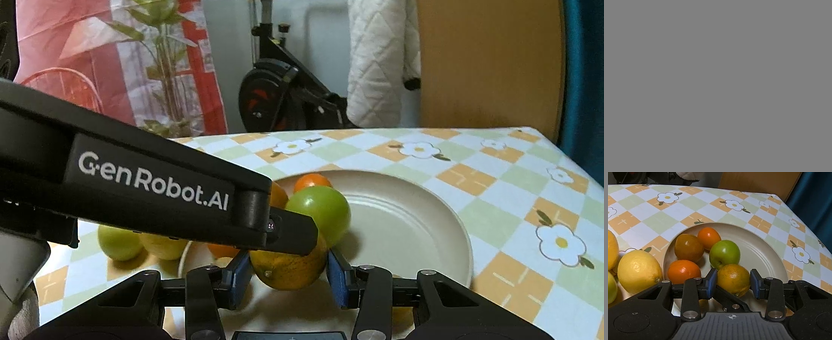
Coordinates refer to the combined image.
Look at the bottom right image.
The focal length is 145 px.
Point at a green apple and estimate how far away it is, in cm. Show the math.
Position in the image: (725, 253)
Edge pixels: (709, 259), (739, 249)
Apparent span = √((739 - 709)² + (259 - 249)²) = 32 px
True span ≈ 4.5 cm
Distance from the camera = focal length · true span / apparent span = 145 · 4.5 / 32 = 20.4 cm
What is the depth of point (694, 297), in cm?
7.9
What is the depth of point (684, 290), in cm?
8.6
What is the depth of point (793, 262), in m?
0.297
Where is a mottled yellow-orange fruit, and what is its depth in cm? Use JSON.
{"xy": [734, 279], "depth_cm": 15.3}
